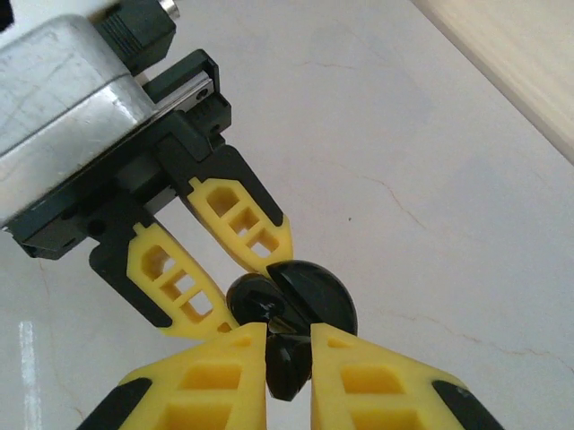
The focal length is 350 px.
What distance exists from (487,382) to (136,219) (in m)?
0.34

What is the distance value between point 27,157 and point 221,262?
0.27 metres

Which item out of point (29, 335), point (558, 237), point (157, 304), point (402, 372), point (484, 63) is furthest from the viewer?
point (484, 63)

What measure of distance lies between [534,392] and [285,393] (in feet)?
1.12

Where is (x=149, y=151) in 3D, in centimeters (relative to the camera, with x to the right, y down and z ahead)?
(-4.9, -2.3, 12.7)

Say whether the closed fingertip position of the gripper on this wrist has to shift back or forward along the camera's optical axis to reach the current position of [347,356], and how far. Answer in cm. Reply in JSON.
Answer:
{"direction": "back", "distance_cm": 2.2}

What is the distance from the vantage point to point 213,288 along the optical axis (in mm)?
134

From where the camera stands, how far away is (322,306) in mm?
125

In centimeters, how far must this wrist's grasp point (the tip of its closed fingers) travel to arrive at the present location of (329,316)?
3.4

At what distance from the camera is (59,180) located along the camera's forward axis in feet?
0.22

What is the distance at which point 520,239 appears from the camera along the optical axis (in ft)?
1.33

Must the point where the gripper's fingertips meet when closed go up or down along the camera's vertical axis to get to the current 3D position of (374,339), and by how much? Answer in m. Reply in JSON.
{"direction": "down", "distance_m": 0.079}

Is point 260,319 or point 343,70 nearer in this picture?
point 260,319

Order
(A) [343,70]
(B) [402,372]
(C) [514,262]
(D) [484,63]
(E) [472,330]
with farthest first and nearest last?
(D) [484,63]
(A) [343,70]
(C) [514,262]
(E) [472,330]
(B) [402,372]

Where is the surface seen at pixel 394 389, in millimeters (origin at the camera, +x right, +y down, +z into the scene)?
(21, 34, 68)

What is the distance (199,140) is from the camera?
12.9 centimetres

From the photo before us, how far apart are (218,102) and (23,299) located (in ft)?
0.84

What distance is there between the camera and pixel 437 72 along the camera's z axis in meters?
0.55

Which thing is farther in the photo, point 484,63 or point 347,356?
point 484,63

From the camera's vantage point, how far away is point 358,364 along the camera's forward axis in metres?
0.07

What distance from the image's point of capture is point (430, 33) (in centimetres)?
61.1

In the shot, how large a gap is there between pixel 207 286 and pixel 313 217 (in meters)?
0.25

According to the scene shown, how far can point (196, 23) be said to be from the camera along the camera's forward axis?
511 mm

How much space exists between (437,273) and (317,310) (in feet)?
0.92

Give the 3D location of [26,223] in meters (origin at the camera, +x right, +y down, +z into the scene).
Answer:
(-0.084, 0.003, 0.114)

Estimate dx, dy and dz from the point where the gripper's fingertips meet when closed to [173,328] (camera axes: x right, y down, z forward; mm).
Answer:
(-43, 9, 36)

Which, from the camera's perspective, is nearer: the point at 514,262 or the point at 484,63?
the point at 514,262
